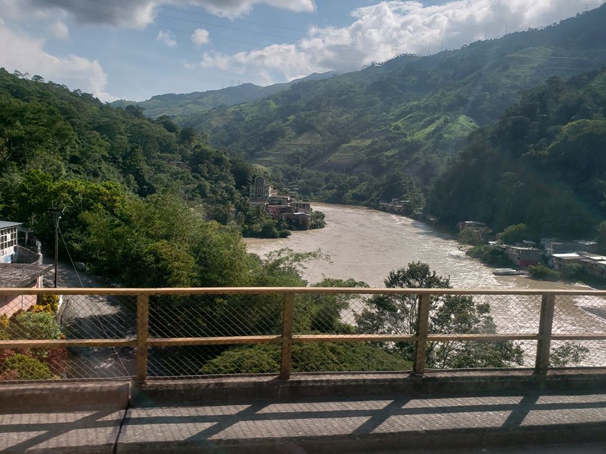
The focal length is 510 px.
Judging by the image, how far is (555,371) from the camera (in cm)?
444

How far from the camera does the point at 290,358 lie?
12.9 ft

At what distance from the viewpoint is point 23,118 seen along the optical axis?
31688mm

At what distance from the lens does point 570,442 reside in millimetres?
3650

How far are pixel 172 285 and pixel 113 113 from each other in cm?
6321

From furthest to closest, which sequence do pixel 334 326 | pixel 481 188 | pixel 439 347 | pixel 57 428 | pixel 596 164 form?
pixel 481 188, pixel 596 164, pixel 439 347, pixel 334 326, pixel 57 428

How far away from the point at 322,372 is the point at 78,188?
22020mm

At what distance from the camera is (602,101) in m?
55.8

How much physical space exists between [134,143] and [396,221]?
31.8 meters

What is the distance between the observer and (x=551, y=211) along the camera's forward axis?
45.6m

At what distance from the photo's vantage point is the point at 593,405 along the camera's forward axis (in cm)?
404

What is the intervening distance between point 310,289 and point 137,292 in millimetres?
1258

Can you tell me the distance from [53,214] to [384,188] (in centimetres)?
6055

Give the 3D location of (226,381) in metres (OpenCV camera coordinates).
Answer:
(-0.58, 1.17, 3.82)

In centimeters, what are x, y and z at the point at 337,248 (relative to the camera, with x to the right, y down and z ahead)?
(263, 161, 3875)

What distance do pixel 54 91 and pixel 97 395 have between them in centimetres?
7229

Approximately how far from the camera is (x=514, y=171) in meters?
54.3

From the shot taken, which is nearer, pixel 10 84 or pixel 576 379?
pixel 576 379

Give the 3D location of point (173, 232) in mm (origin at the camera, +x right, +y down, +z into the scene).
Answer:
(-5102, 212, 20062)

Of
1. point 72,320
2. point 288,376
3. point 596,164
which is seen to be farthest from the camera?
point 596,164

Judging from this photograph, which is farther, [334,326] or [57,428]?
[334,326]

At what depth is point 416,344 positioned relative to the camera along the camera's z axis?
13.6 feet

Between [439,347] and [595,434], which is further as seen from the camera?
[439,347]
